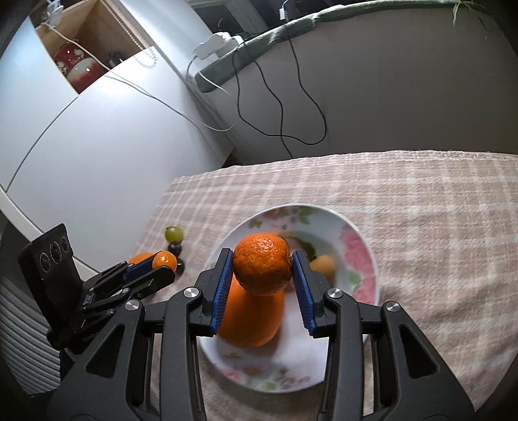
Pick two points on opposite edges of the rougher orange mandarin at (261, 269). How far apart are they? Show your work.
Actual size ≈ 3.9 cm
Edge pixels: (261, 232), (262, 296)
Apparent size = √((262 − 261)² + (296 − 232)²) = 64 px
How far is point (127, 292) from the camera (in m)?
0.127
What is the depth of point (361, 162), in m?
0.234
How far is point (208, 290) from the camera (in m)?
0.080
